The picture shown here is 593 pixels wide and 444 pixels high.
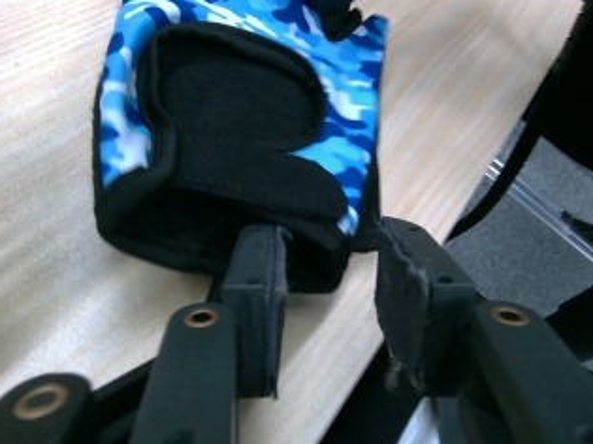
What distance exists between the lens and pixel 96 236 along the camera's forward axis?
0.112 metres

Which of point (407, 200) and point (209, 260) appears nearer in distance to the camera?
point (209, 260)

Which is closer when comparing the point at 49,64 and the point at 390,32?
the point at 49,64

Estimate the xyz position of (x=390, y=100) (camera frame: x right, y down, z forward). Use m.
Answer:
(0.041, -0.053, 0.178)

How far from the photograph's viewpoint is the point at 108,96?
9.0 centimetres

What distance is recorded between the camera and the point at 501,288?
3.148 ft

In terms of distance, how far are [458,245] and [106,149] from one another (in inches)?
38.99

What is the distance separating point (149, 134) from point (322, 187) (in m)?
0.047

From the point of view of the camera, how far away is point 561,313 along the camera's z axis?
1.234 feet

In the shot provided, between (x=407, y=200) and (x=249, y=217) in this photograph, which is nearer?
(x=249, y=217)

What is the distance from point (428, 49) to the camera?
20.5 centimetres

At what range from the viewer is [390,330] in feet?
0.291

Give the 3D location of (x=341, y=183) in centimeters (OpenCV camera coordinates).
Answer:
(1.3, -1.1, 11.8)

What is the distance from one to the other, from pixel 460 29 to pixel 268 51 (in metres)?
0.149

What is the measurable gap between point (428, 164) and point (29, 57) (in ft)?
0.484

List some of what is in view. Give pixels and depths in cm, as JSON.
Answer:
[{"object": "glove", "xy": [238, 110], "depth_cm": 11.9}]

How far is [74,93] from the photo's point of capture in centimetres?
12.9

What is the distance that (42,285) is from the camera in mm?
102
